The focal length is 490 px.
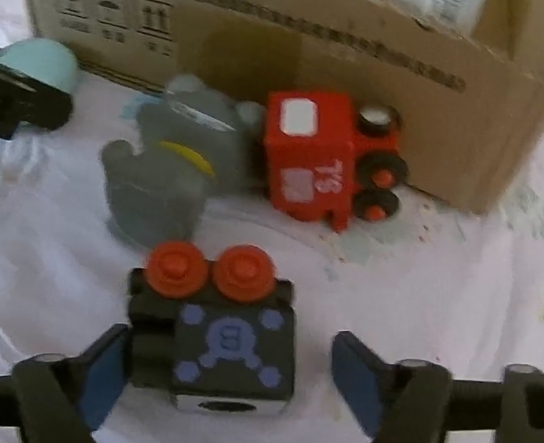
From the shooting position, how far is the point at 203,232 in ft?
0.616

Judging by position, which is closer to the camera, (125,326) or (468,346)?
(125,326)

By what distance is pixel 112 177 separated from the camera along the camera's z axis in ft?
0.501

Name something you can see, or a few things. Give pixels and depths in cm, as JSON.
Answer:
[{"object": "black toy block", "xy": [215, 339], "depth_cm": 12.6}, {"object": "red toy train", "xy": [326, 160], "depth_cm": 16.1}]

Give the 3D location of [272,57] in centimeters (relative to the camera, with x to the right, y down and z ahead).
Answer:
(0.1, -6.4, 18.5)

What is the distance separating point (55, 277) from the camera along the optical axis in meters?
0.168

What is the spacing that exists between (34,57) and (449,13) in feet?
0.712

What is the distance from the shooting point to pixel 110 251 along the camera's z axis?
177mm

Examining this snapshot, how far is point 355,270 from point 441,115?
6.7cm

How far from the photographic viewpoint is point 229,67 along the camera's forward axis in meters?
0.197

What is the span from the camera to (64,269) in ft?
0.559

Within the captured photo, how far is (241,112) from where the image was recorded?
17.7 cm

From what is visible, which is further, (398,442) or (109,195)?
(109,195)

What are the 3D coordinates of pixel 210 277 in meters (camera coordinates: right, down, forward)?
(-0.017, 0.016, 0.137)

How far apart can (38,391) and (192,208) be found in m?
0.091

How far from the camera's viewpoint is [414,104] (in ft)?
0.570

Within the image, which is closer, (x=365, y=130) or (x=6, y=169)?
(x=365, y=130)

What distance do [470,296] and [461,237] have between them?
1.12 inches
